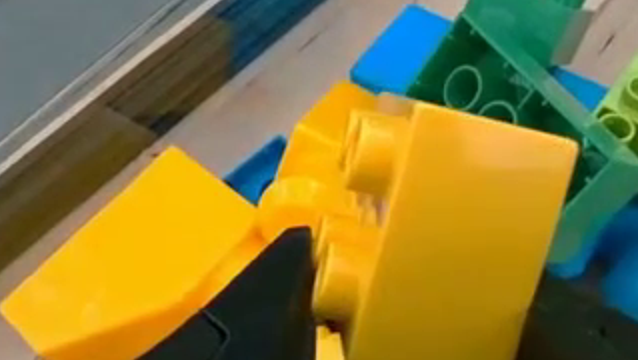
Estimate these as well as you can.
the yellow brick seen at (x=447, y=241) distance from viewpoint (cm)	8
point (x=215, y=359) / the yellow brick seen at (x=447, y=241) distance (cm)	3
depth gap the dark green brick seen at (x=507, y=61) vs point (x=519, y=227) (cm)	9
